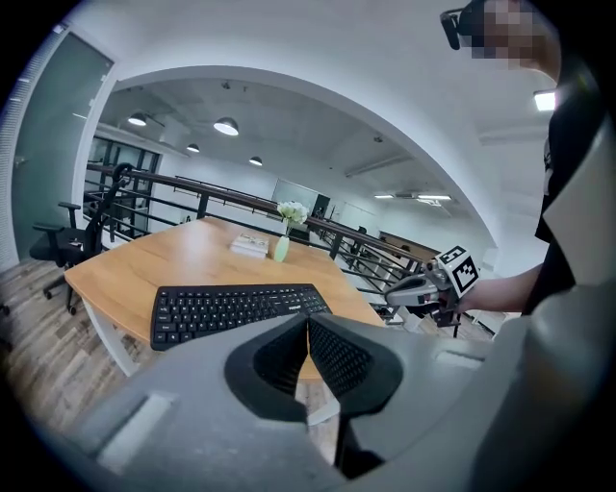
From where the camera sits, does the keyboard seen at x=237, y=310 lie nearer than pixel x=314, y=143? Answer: Yes
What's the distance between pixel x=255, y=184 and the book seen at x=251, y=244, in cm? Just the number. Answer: 597.8
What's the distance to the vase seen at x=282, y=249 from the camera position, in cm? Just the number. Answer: 69.1
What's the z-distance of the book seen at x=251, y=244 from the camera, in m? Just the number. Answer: 0.698
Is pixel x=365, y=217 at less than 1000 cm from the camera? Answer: Yes
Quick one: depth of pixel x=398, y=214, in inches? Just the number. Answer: 244.5
